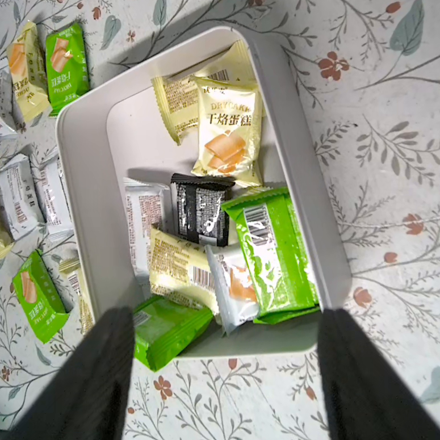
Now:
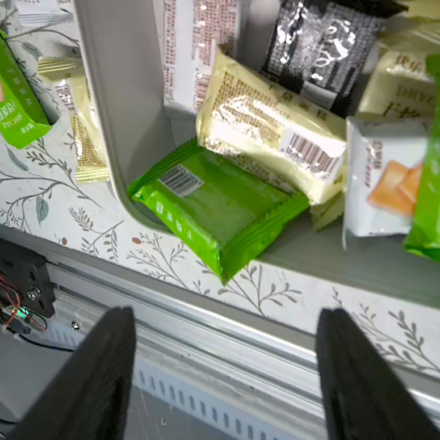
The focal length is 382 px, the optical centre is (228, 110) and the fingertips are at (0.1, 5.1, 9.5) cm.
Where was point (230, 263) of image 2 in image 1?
[156, 357]
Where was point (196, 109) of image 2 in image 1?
[148, 270]
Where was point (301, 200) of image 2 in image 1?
[206, 312]
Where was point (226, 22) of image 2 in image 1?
[157, 210]
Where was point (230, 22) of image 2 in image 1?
[158, 210]
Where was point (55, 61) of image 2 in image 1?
[69, 261]
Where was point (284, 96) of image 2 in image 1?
[186, 245]
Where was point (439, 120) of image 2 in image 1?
[235, 234]
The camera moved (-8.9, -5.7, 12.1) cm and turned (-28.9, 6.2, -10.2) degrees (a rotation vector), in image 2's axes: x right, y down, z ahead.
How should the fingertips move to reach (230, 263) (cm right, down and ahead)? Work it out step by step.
Match in image 1: (156, 357)
Lens distortion: small, but non-square pixels can throw off triangulation
Depth ≈ 15.3 cm
Right of the camera ≈ 0.1 cm
Down from the camera ≈ 5.7 cm
From the fingertips = (right, down, depth) - fingertips = (0.1, 5.7, 15.3) - (0.1, 5.1, 9.5) = (0.0, 0.6, 5.8) cm
Between the fingers? no
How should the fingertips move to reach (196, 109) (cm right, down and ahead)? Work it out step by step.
Match in image 1: (148, 270)
Lens distortion: small
With the camera's turn undone = (148, 270) rotated by (28.9, -6.2, 10.2) degrees = (100, 52)
Parallax in x = 100 - 196 = -96 px
Pixels from centre = 100 - 228 = -128 px
Depth = (focal length × move right - pixels from centre × move ahead) / parallax = (382 × (-8.9) - (-128) × 12.1) / (-96) = (-3399.8 - (-1548.8)) / (-96) = -1851 / (-96) = 19.3 cm
Right of the camera = (x - centre x) × depth / focal length = (196 - 228) × 19.3 / 382 = -1.6 cm
Down from the camera = (y - centre y) × depth / focal length = (109 - 110) × 19.3 / 382 = -0.1 cm
From the fingertips = (right, down, depth) - fingertips = (-1.6, -0.1, 19.3) - (0.1, 5.1, 9.5) = (-1.7, -5.2, 9.8) cm
Between the fingers? no
